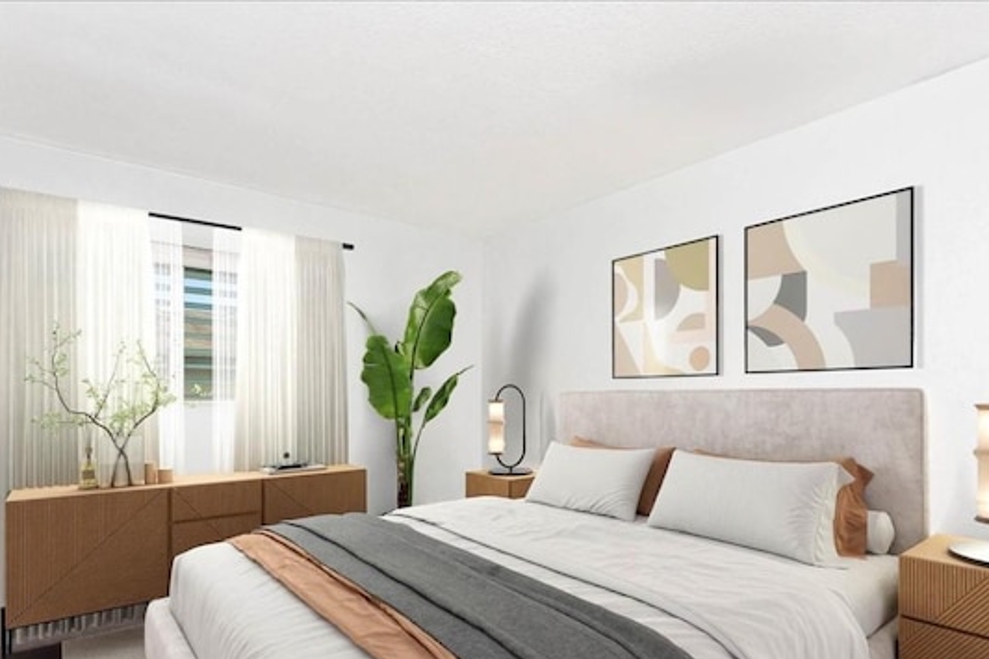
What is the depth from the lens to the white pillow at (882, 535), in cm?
244.3
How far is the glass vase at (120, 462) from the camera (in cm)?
322.7
